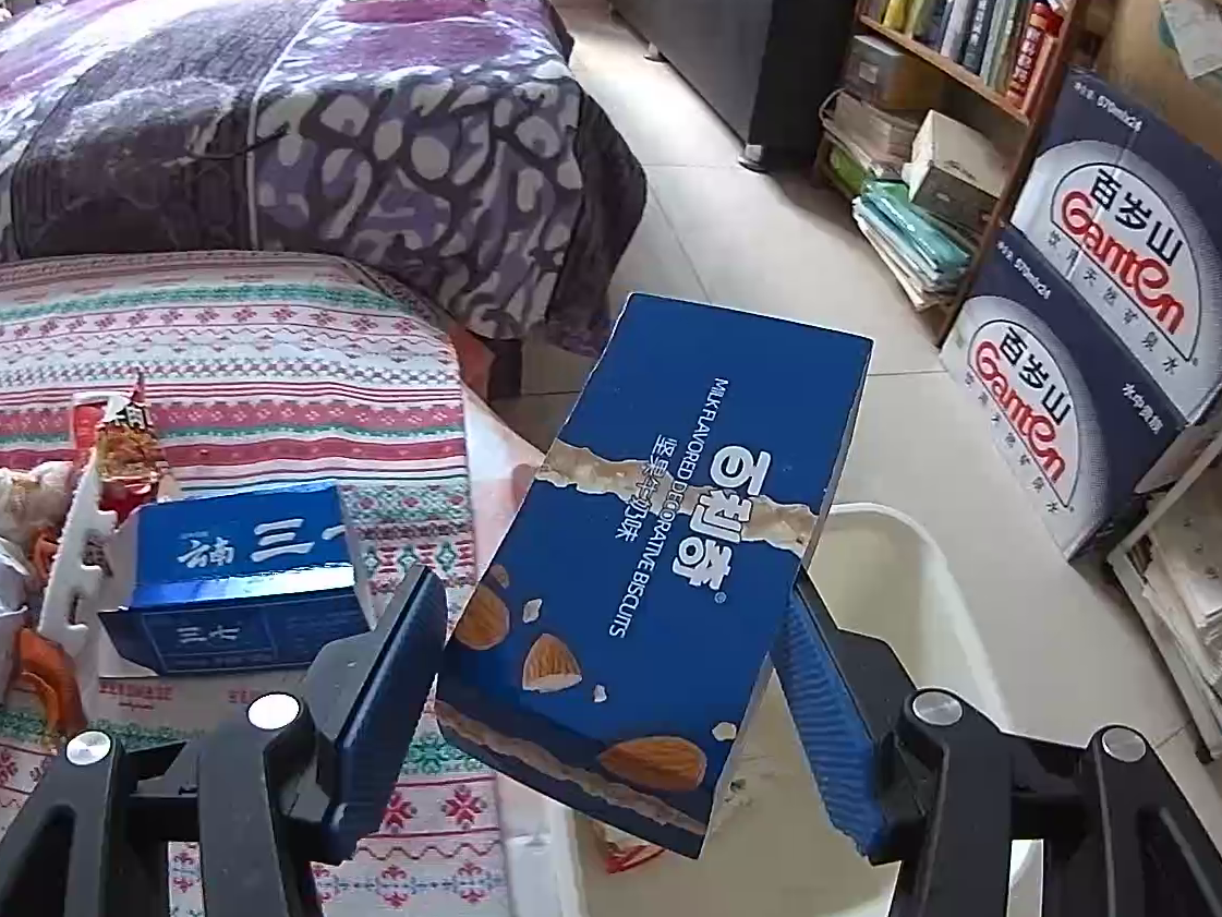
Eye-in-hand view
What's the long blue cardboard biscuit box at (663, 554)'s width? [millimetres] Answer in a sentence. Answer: From the image, the width of the long blue cardboard biscuit box at (663, 554) is estimated at 50 millimetres.
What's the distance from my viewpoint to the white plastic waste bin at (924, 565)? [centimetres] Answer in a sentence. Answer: The white plastic waste bin at (924, 565) sits 32.9 centimetres from the camera.
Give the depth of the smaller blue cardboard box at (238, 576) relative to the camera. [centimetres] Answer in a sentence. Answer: Seen from the camera, the smaller blue cardboard box at (238, 576) lies at a depth of 24.0 centimetres.
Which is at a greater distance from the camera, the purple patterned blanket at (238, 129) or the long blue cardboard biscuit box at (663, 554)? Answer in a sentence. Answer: As for the purple patterned blanket at (238, 129) and the long blue cardboard biscuit box at (663, 554), the farther away is the purple patterned blanket.
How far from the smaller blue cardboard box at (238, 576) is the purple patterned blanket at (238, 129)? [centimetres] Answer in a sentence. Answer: Measured in 3D, the distance from the purple patterned blanket at (238, 129) to the smaller blue cardboard box at (238, 576) is 39.4 centimetres.
